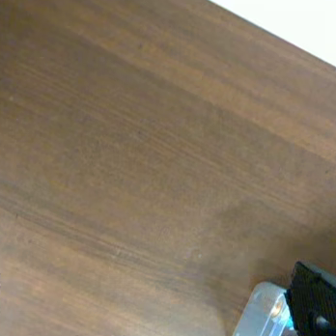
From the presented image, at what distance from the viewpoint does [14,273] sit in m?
0.402

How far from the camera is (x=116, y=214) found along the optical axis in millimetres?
437

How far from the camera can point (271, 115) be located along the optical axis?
49.8cm

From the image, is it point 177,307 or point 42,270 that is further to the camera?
point 177,307

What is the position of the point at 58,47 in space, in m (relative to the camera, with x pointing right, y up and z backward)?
(-0.160, 0.175, -0.445)

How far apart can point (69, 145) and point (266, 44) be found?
34.6cm

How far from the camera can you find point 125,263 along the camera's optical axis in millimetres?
433

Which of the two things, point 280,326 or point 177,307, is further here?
point 177,307

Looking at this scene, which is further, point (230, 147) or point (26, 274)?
point (230, 147)

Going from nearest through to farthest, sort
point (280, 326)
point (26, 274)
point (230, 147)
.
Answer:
point (280, 326) → point (26, 274) → point (230, 147)

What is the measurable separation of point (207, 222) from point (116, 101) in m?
0.220

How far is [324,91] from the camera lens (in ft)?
1.708

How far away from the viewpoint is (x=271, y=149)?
492mm

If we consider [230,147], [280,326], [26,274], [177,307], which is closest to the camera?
[280,326]

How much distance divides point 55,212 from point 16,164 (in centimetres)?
8.7

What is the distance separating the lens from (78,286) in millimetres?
417

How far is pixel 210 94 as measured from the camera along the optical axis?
19.01 inches

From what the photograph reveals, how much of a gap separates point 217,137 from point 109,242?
221 mm

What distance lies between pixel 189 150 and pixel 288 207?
17.3 centimetres

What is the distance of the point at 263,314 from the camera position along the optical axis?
41.2 centimetres

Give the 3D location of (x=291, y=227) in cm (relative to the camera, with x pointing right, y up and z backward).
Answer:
(18.5, -8.9, -48.6)

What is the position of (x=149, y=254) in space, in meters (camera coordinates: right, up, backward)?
(-0.028, -0.122, -0.441)

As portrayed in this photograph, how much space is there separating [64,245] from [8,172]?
0.126m
